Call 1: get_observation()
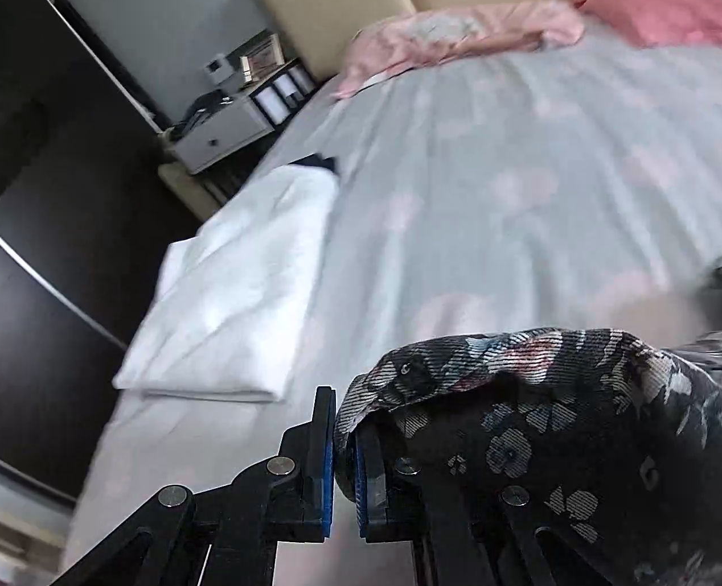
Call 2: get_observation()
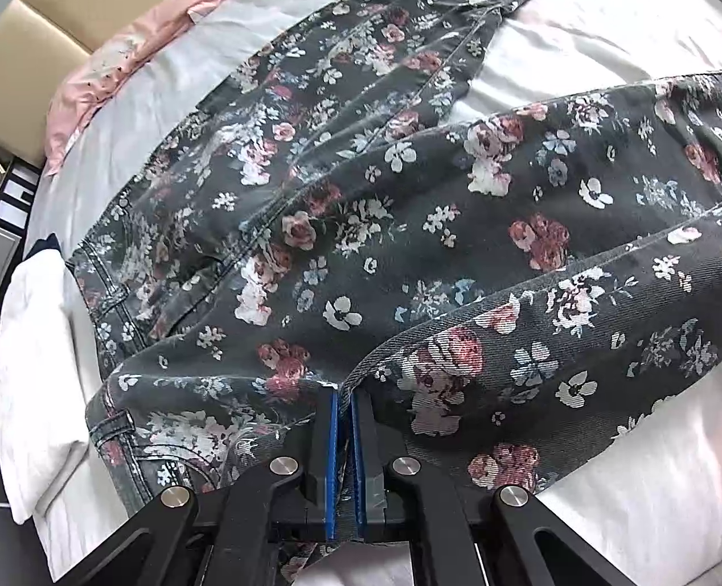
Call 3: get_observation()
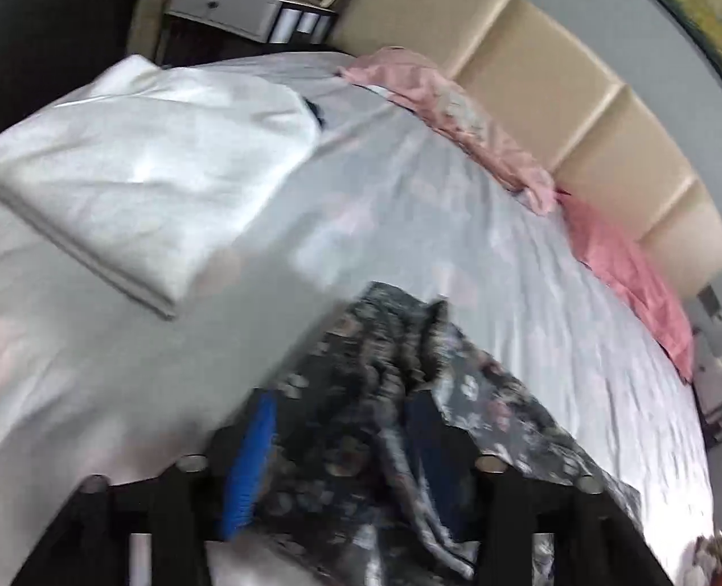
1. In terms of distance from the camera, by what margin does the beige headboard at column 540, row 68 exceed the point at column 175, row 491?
78.7 centimeters
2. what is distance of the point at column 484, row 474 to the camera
6.9 centimeters
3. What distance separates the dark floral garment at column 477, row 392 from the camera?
25.3 centimeters
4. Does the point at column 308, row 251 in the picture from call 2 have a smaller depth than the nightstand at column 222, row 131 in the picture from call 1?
yes
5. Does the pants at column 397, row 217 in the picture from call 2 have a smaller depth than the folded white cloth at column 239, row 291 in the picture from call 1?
yes
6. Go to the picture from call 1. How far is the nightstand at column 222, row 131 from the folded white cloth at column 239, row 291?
95.2 centimeters
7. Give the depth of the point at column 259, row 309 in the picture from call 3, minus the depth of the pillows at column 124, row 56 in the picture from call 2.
-32.1 centimeters
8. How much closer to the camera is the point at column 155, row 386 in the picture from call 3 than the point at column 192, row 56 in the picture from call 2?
26.2 centimeters
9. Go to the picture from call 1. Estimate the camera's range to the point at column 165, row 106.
135.5 centimeters
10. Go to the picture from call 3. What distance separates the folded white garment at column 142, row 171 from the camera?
19.9 centimeters
